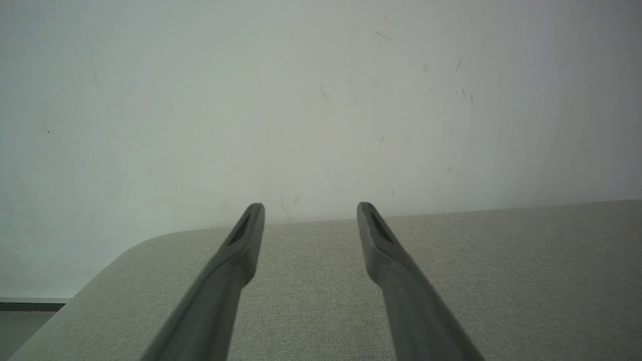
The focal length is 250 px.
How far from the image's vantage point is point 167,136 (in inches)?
20.35

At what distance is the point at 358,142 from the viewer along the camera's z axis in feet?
1.705

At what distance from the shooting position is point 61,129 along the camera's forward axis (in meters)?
0.508

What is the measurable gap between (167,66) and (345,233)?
45.7cm

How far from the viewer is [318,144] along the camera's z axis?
523 mm

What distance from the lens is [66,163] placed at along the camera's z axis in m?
0.537

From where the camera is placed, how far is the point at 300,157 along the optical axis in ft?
1.752

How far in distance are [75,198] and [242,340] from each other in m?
0.617

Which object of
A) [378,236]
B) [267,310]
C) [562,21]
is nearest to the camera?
[378,236]

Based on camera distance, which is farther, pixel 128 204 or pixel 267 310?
pixel 128 204

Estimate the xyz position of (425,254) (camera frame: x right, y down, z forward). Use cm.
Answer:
(14.7, 11.0, 33.3)

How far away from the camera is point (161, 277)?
0.355 metres

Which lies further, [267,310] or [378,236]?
[267,310]

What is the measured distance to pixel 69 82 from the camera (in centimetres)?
47.3

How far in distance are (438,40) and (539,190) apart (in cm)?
42.9

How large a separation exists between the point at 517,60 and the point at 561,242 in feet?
1.122

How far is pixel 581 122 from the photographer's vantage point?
0.493 metres

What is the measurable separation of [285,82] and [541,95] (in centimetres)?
51.5

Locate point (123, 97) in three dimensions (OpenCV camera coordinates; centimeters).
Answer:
(-39.3, -15.5, 48.6)

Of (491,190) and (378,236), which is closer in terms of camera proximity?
(378,236)

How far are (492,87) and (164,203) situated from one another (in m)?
0.755

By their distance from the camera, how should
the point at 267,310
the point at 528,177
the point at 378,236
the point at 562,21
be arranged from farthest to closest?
the point at 528,177, the point at 562,21, the point at 267,310, the point at 378,236

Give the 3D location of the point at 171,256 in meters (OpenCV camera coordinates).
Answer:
(-0.244, 0.139, 0.406)
